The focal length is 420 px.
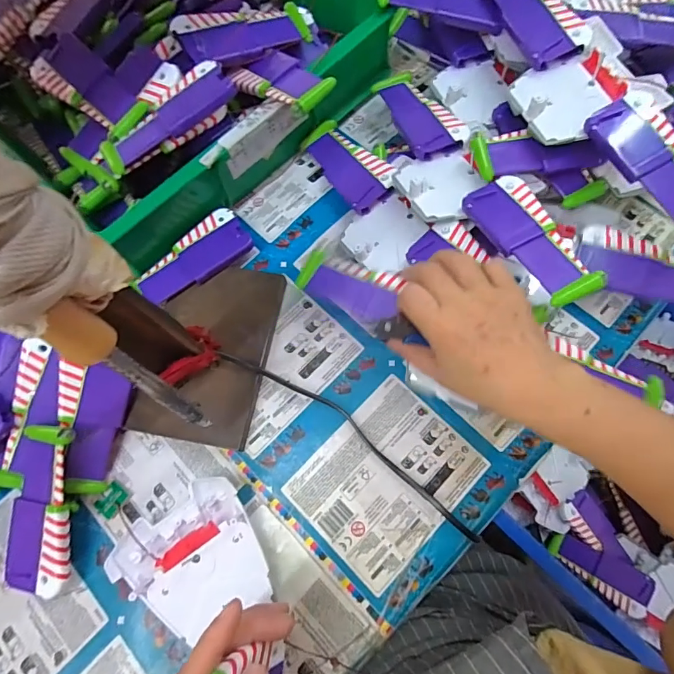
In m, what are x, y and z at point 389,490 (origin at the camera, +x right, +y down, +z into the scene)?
(0.043, 0.125, 0.343)

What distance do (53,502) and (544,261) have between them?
40.3 centimetres

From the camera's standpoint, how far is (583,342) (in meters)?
0.357

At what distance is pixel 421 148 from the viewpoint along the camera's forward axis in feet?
1.224

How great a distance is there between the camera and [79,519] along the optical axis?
13.81 inches

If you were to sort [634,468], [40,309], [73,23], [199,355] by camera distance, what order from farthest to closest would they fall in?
[73,23], [199,355], [634,468], [40,309]

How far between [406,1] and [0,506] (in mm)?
559

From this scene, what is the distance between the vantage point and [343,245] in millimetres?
393

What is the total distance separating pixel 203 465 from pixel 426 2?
458 mm

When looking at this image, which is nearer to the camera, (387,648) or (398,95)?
(387,648)

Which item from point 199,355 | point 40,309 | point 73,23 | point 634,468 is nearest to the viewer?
point 40,309

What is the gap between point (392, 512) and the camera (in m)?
0.338

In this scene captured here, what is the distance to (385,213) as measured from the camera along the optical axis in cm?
39.0

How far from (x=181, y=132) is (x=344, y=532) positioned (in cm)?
34.6

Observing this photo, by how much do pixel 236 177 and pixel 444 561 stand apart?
1.242 feet

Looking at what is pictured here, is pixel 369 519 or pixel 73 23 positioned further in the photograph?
pixel 73 23

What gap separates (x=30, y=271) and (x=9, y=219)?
0.018 m

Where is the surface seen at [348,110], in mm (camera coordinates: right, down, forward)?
(13, -245, 457)

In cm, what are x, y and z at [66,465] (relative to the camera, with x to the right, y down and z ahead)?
(-21.0, 10.0, 33.9)

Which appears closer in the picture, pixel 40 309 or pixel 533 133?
pixel 40 309

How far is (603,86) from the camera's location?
340 mm

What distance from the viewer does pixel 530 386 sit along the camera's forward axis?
0.896 feet

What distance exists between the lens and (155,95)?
36.2cm
